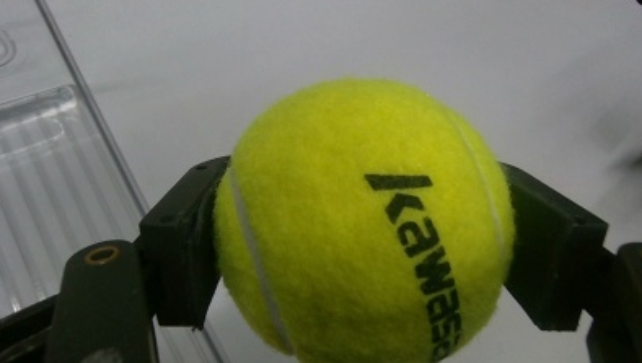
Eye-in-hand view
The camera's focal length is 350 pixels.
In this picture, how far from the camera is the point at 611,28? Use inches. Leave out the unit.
15.4
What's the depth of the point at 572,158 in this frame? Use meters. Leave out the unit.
0.303
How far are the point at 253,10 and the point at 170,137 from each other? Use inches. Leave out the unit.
5.0
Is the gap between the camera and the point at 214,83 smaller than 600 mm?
yes
